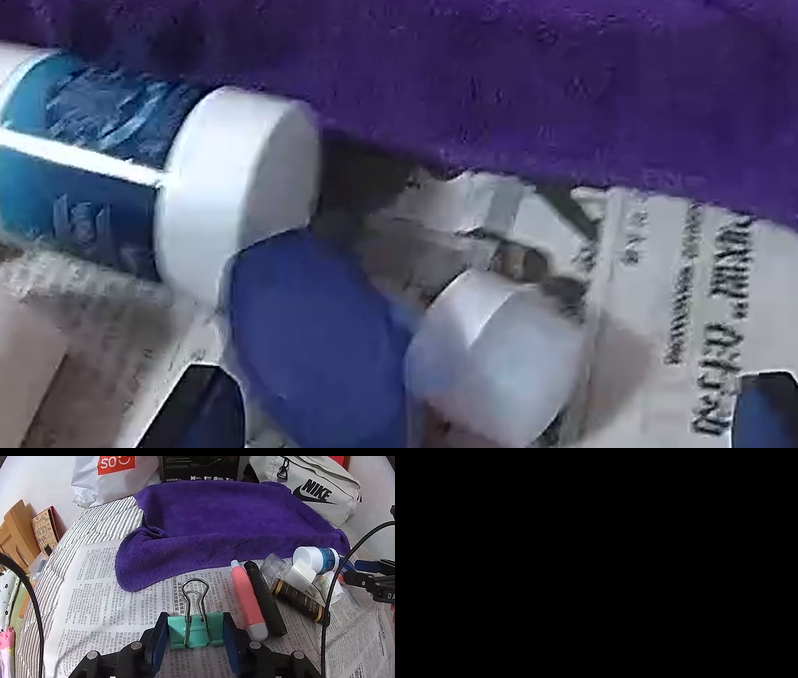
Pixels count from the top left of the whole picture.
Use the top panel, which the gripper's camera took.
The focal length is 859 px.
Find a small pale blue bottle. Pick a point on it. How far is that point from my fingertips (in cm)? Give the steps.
Where the fingertips would meet: pixel (493, 394), depth ≈ 12.9 cm
Small pale blue bottle: pixel (496, 347), depth ≈ 12.7 cm
Forward = object depth - fingertip depth = 12.7 - 12.9 = -0.2 cm
Right of the fingertips ≈ 0.0 cm
Down from the fingertips ≈ -0.8 cm
Straight-line distance = √(forward² + right² + down²) = √((-0.2)² + 0.0² + (-0.8)²) = 0.8 cm
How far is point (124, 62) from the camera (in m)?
0.157
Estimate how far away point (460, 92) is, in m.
0.149
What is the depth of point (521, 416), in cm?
12.8
